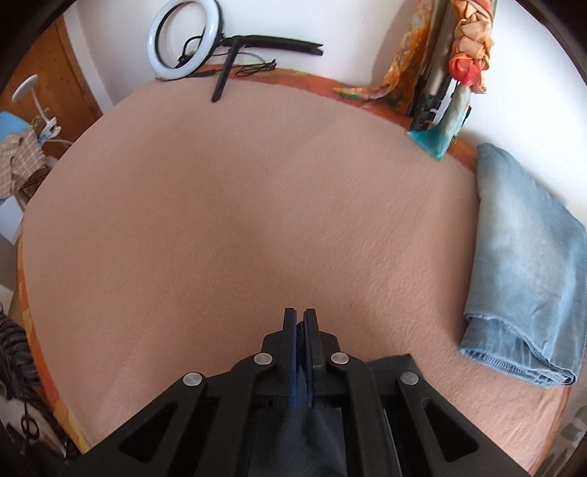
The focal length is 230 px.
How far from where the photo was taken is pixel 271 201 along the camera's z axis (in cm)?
19.4

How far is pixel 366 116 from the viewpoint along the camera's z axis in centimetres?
24.6

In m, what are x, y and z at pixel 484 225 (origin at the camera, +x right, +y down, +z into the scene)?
(0.178, -0.026, 0.158)

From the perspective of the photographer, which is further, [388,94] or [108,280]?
[388,94]

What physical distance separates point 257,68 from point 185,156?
0.845 ft

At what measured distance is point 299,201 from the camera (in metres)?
0.194

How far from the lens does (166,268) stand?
0.171 meters

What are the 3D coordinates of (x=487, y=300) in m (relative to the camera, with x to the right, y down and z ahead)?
(0.148, 0.036, 0.125)

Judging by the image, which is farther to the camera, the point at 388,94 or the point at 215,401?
the point at 388,94

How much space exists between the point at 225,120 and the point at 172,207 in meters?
0.142

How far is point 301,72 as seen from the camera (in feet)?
1.022

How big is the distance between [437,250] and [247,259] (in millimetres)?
164

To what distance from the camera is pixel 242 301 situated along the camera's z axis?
0.160 m

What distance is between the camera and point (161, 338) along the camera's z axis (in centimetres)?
14.7

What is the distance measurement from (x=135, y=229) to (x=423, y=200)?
0.289 meters

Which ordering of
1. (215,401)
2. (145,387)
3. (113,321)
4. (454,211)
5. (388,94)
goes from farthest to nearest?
1. (388,94)
2. (454,211)
3. (113,321)
4. (145,387)
5. (215,401)

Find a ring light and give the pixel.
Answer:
(184, 37)

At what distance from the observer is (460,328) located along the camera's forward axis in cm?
14.5
